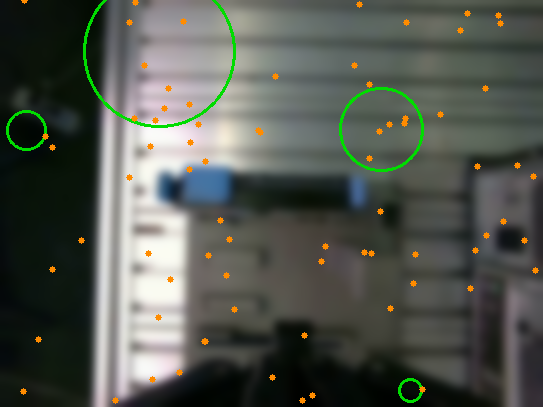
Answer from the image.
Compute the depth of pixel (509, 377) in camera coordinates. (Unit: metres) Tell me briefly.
Pixel (509, 377) sits about 0.292 m away.
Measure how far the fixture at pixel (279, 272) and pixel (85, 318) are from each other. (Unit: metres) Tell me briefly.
About 1.101 m, straight-line.
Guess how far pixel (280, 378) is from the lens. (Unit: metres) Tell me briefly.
Depth: 0.096 m.
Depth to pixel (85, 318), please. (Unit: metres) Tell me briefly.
Close to 1.163 m.
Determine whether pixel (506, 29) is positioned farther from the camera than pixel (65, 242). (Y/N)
N.
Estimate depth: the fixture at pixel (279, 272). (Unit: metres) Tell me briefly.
It's 0.336 m away.
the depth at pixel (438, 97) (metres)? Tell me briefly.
Depth: 0.352 m.
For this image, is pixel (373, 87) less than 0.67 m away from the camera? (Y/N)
Y.
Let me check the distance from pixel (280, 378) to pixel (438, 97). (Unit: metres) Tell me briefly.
About 0.352 m.
